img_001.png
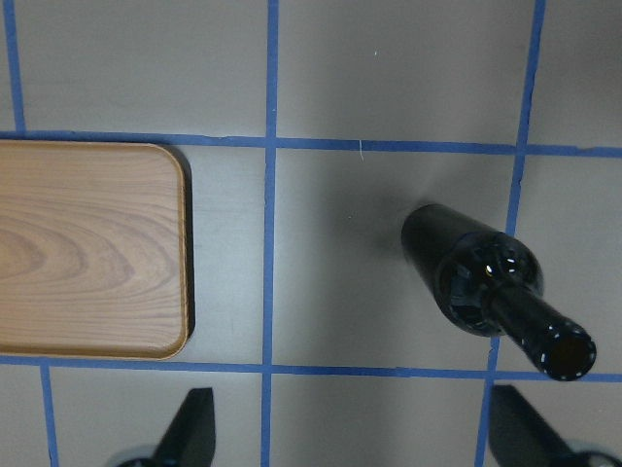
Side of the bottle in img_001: right.
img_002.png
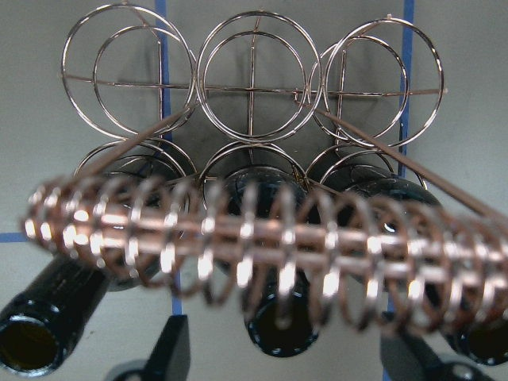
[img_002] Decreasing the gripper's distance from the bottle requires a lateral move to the left.
